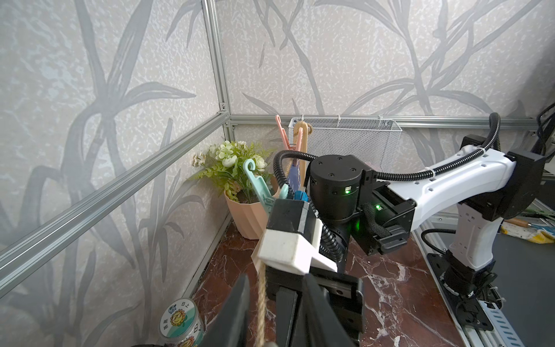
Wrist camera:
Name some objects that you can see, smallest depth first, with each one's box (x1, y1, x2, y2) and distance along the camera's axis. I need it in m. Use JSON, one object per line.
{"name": "round printed tin", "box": [159, 298, 204, 347], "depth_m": 0.436}
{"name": "green plant with white flowers", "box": [193, 141, 270, 203], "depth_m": 0.604}
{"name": "white wire mesh basket", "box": [288, 117, 402, 172], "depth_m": 0.670}

